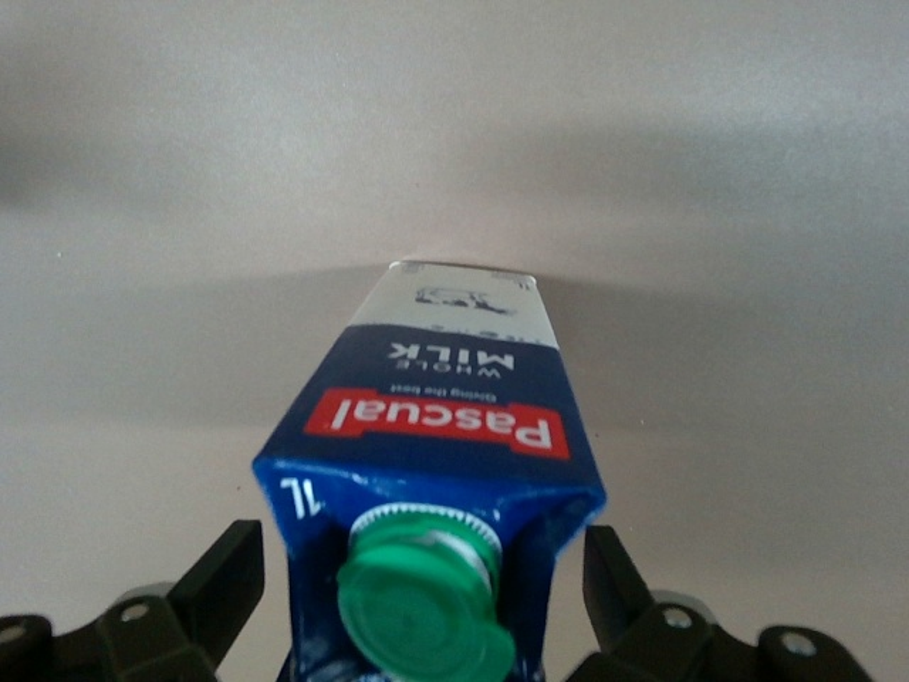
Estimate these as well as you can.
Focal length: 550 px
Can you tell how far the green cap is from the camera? 9.8cm
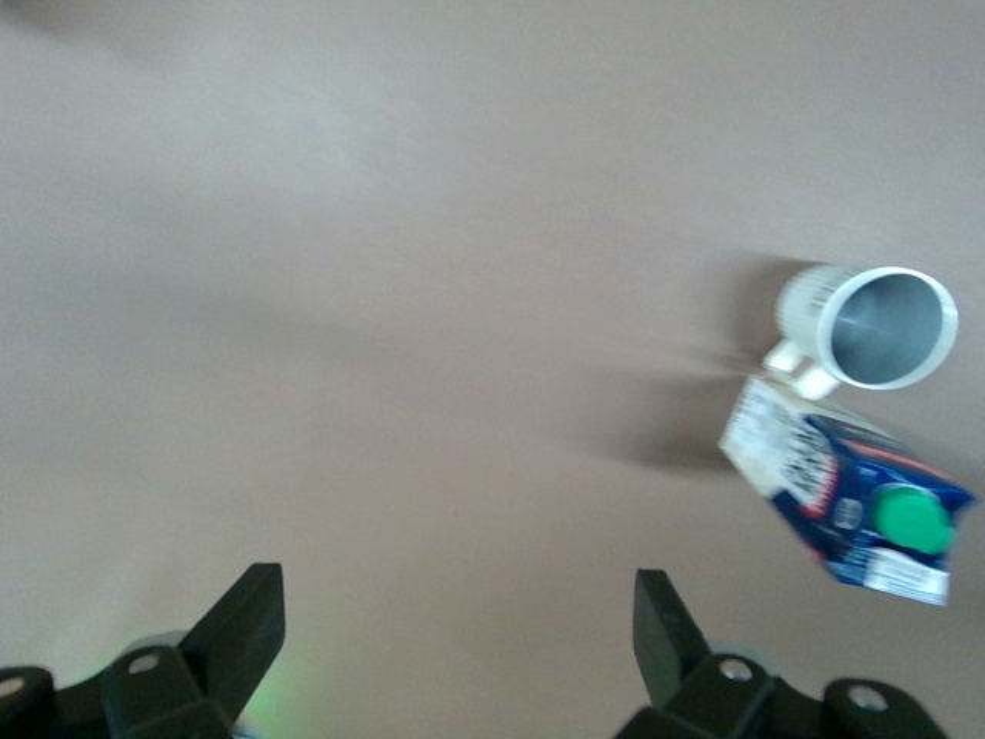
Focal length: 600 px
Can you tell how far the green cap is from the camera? 32.5cm
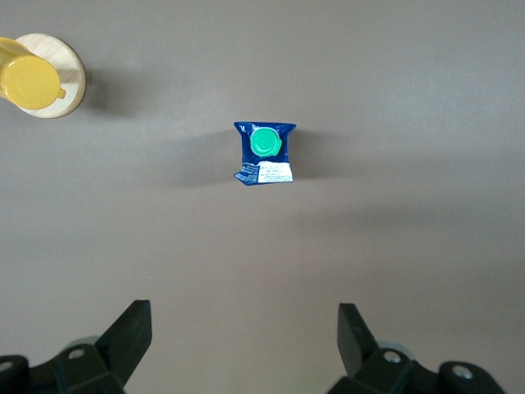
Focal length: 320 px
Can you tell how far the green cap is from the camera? 34.6cm
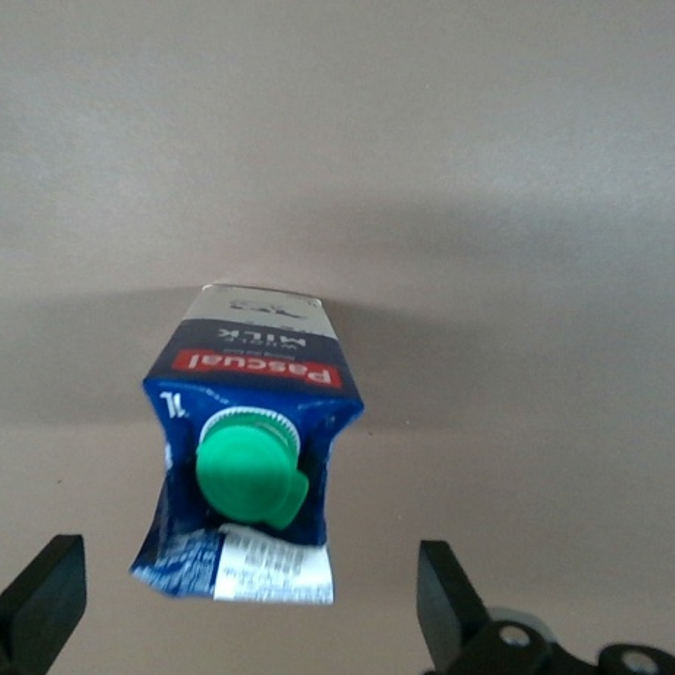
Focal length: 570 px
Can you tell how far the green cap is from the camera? 16.8cm
